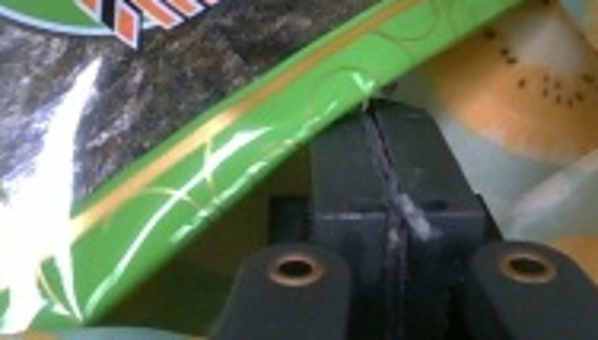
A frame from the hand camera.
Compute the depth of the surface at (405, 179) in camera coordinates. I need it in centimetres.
In camera coordinates, the surface at (405, 179) has a depth of 8.2 cm.
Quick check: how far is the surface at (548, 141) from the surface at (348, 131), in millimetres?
As the crow flies, the surface at (548, 141) to the surface at (348, 131) is 30 mm.
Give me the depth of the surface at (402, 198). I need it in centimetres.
The surface at (402, 198) is at a depth of 7.8 cm.
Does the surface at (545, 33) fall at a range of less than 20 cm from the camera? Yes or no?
Yes
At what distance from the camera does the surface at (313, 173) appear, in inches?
The surface at (313, 173) has a depth from the camera of 3.4 in.
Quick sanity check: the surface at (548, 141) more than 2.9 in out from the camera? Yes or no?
Yes
